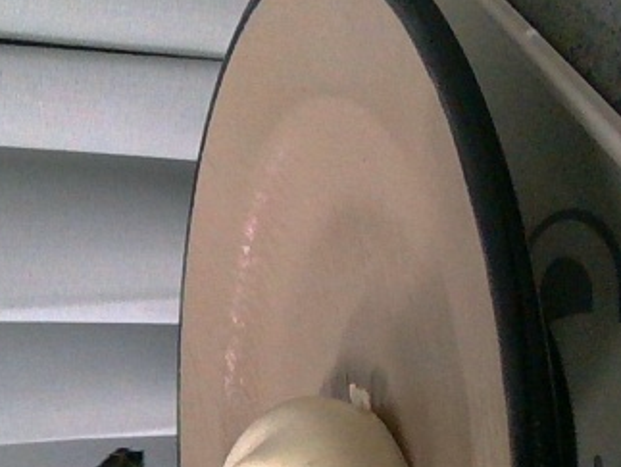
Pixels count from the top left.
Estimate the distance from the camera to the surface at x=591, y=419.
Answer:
137 millimeters
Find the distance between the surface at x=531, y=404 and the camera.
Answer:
80 millimeters
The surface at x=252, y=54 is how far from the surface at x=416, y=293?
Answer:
82 millimeters
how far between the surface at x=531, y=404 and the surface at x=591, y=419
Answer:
66 millimeters
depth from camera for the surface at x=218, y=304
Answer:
258 millimeters
